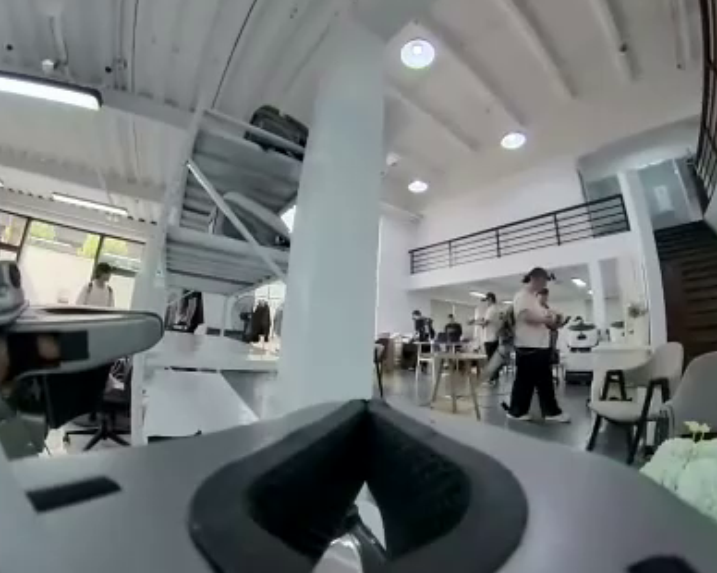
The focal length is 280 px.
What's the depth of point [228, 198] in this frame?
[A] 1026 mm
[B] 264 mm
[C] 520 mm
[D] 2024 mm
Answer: A
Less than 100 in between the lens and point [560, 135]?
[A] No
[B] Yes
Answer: A
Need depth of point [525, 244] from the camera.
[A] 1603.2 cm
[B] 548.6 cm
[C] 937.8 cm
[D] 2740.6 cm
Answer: B
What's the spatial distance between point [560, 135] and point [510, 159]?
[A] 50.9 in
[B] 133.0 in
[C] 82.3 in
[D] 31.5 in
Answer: A
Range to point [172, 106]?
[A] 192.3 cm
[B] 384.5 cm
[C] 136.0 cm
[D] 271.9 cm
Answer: A
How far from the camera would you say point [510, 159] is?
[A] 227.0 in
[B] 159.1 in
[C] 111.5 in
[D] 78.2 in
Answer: A
